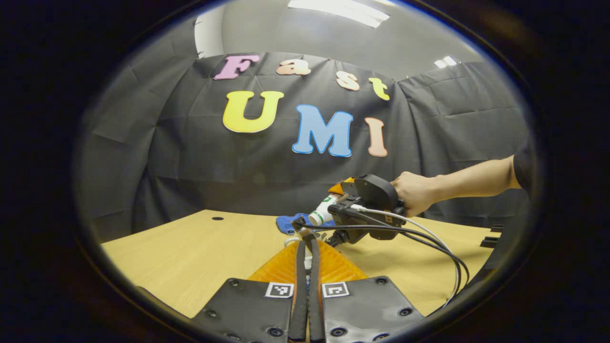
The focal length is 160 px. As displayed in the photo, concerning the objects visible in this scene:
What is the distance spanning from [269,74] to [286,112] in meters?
0.39

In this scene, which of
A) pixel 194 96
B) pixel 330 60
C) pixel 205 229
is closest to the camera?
pixel 205 229

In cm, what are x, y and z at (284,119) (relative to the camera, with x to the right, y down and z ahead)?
(-14.0, -36.3, 82.2)

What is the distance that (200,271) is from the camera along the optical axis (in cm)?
19.6

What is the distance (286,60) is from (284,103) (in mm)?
490

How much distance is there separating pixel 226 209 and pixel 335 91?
1.10m

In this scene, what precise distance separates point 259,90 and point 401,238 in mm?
1134

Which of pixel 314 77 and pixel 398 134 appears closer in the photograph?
pixel 314 77

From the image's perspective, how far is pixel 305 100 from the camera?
0.85 metres

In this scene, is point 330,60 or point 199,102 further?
point 330,60

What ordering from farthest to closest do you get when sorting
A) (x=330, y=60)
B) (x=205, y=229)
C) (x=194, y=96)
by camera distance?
(x=330, y=60) → (x=194, y=96) → (x=205, y=229)

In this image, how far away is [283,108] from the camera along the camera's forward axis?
821 mm

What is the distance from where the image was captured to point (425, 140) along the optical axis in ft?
2.77

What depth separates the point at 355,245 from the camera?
43.1 centimetres

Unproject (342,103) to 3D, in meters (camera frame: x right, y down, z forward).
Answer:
(0.224, -0.544, 0.904)

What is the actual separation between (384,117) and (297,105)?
0.64 m

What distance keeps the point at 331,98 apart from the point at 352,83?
0.28 m

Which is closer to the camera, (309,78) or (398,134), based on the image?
(309,78)

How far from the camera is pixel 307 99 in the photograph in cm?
85.3

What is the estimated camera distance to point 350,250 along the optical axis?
1.292 ft

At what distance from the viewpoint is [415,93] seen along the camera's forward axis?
0.89 metres

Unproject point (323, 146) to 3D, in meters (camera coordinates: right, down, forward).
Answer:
(0.081, -0.187, 0.869)

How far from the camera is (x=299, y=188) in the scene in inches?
33.21
